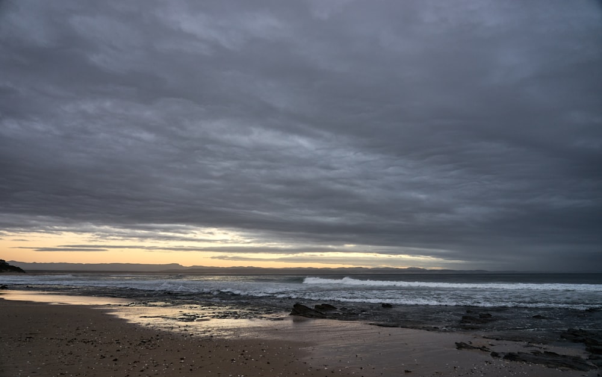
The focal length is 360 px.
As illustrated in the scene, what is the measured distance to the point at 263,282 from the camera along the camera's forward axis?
6316cm

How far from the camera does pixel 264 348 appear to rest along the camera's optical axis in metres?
11.9

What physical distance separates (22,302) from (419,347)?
26945 mm

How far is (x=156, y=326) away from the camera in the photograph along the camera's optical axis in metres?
16.2

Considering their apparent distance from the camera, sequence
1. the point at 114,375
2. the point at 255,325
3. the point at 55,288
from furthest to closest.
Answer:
the point at 55,288, the point at 255,325, the point at 114,375

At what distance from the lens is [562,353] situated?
39.8ft

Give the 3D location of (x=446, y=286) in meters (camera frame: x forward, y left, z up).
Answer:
(51.16, -20.45, -13.76)

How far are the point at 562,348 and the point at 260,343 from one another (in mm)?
10603

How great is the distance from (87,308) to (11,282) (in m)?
41.7

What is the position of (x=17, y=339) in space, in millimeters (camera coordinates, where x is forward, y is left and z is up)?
(12656, 9877, -5248)

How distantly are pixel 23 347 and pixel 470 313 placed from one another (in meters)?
21.4

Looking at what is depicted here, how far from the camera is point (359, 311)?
75.9 ft

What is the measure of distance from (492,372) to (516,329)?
863 centimetres

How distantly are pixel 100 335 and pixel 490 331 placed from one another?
16.1 meters

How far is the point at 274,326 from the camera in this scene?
16.9 meters

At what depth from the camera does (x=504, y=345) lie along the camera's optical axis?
13117 millimetres

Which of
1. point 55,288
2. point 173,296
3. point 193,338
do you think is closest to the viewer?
point 193,338

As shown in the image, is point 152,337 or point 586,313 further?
point 586,313

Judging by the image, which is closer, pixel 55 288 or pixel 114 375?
pixel 114 375

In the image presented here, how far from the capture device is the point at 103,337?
1325cm

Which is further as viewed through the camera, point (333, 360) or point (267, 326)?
point (267, 326)

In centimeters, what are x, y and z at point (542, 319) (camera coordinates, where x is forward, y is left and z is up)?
(1948, -1295, -701)

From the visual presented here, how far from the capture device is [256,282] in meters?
59.4
